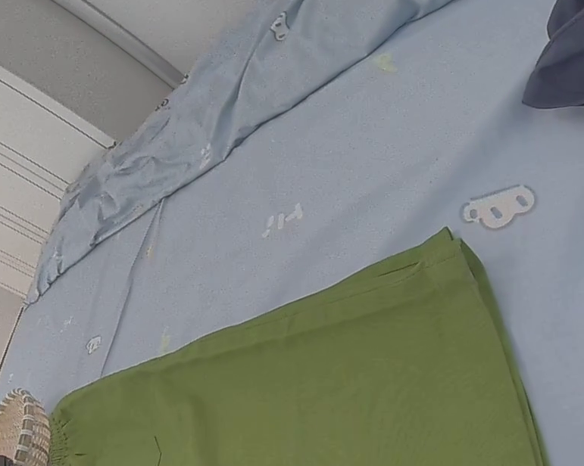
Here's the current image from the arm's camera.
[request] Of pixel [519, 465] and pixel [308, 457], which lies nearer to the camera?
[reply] pixel [519, 465]
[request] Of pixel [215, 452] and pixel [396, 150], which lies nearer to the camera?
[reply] pixel [215, 452]
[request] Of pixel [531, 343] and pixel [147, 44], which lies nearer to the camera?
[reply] pixel [531, 343]
